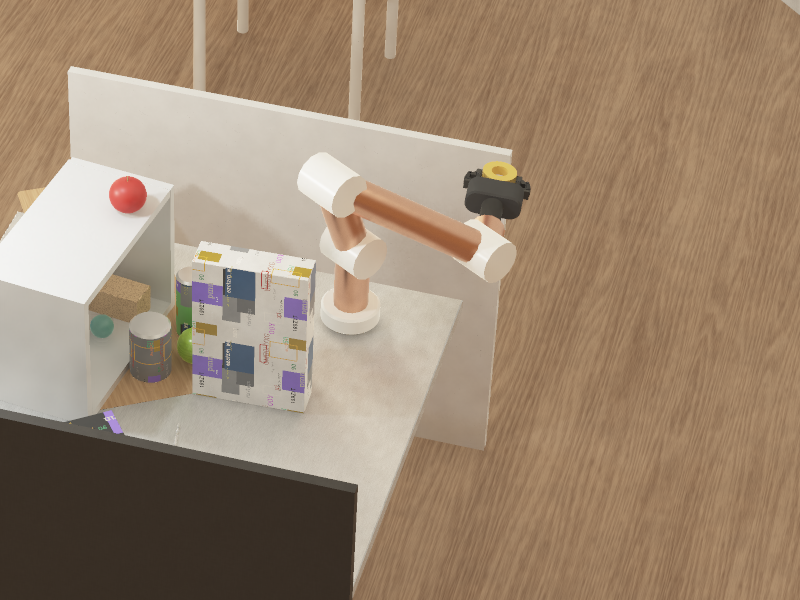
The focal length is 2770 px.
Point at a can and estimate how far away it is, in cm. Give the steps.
Pixel: (150, 347)
Edges: (150, 312), (150, 382)
Size in pixels = 382 - 312 = 70 px
True size: about 12.5 cm
Distance = focal length * true size / size in pixels = 2770 * 12.5 / 70 = 494.6 cm
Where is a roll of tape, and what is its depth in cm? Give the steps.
Pixel: (500, 169)
Edges: (483, 167), (516, 173)
Size in pixels = sqrt((516 - 483)^2 + (173 - 167)^2) = 34 px
True size: about 6.4 cm
Distance = focal length * true size / size in pixels = 2770 * 6.4 / 34 = 521.4 cm
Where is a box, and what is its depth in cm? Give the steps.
Pixel: (252, 326)
Edges: (192, 324), (313, 329)
Size in pixels = sqrt((313 - 192)^2 + (329 - 324)^2) = 121 px
True size: about 21.2 cm
Distance = focal length * true size / size in pixels = 2770 * 21.2 / 121 = 485.3 cm
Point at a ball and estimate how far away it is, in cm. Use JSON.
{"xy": [102, 326], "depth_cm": 493.9}
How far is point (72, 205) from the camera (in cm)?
484.1
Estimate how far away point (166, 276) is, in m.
5.017
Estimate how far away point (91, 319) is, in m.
5.007
